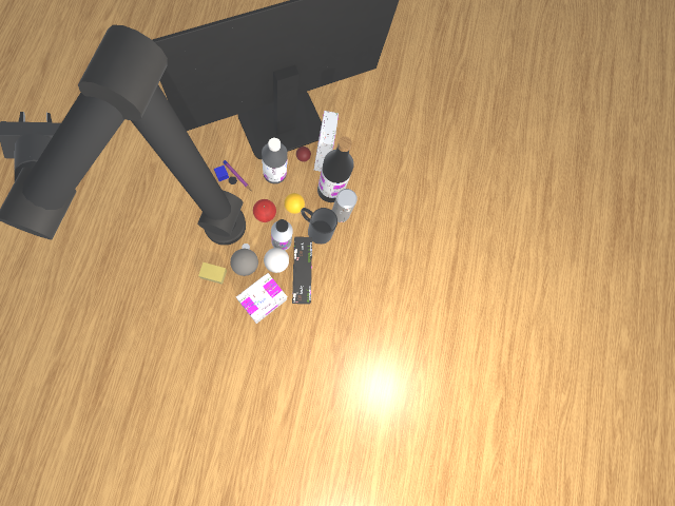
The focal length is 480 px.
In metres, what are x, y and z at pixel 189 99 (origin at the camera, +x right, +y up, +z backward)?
(-0.334, 0.346, -1.073)

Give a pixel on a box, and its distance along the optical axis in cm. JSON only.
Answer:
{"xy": [326, 137], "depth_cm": 119.5}

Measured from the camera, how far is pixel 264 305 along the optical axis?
1.191 meters

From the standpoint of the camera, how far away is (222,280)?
1.234m

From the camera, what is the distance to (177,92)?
1030mm

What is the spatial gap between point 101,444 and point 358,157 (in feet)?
3.274

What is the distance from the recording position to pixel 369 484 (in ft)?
3.910

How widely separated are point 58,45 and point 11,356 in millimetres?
865

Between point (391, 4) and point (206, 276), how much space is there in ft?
2.573

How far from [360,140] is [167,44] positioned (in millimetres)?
648

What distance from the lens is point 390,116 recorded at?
1434 mm

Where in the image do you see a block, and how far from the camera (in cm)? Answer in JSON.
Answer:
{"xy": [212, 273], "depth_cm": 122.8}

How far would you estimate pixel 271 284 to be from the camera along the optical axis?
1.205m

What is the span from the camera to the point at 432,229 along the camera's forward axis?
1.368 metres

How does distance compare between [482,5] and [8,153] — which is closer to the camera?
[8,153]

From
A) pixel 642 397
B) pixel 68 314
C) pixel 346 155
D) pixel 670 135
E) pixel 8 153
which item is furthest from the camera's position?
pixel 670 135

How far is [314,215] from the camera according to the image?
4.118 feet

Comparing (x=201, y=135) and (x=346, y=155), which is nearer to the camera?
(x=346, y=155)

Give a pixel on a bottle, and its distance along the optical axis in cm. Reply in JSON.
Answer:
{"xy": [282, 234], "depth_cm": 117.3}

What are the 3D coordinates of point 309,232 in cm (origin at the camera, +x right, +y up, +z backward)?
(-7.5, 5.5, -128.0)
